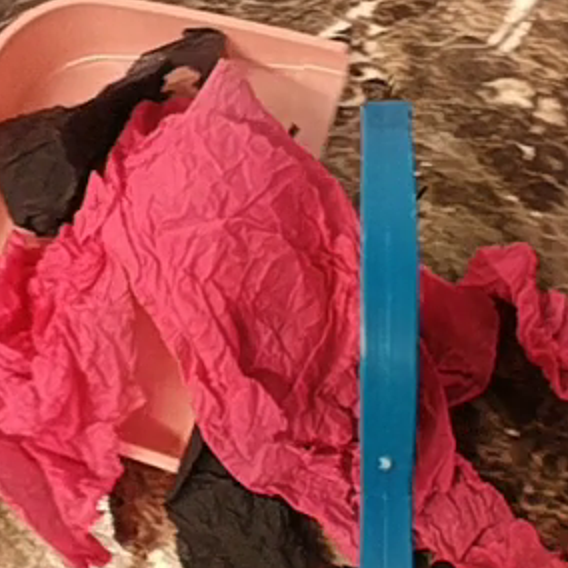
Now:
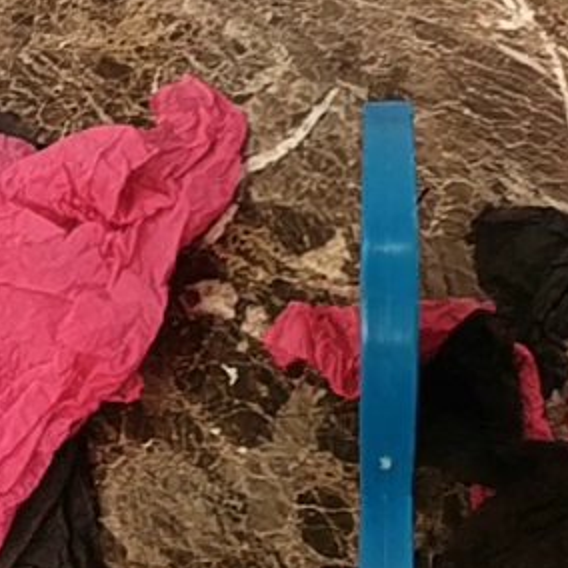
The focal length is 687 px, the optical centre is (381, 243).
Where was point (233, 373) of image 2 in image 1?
[529, 150]
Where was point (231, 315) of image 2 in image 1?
[526, 104]
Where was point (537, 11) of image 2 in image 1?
out of view
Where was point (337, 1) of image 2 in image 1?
out of view
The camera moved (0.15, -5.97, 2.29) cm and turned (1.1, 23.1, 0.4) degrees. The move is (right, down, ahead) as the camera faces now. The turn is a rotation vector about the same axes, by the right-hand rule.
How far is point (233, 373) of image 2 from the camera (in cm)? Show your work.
In image 1: (529, 150)
Lens distortion: small
With the camera's turn undone = (529, 150) rotated by (-1.1, -23.1, -0.4) degrees = (248, 164)
Disparity in y = 164 - 373 = -209 px
Pixels from centre = 164 - 243 = -79 px
Depth = (focal length * move down - pixels from centre * move ahead) / disparity = (687 * (-5.97) - (-79) * 2.29) / (-209) = (-4101.39 - (-180.91)) / (-209) = -3920.48 / (-209) = 18.8 cm
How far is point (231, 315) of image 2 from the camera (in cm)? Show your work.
In image 1: (526, 104)
Lens distortion: small
With the camera's turn undone = (526, 104) rotated by (-1.1, -23.1, -0.4) degrees = (244, 118)
Disparity in y = 118 - 315 = -197 px
Pixels from centre = 118 - 243 = -125 px
Depth = (focal length * move down - pixels from centre * move ahead) / disparity = (687 * (-5.97) - (-125) * 2.29) / (-197) = (-4101.39 - (-286.25)) / (-197) = -3815.14 / (-197) = 19.4 cm
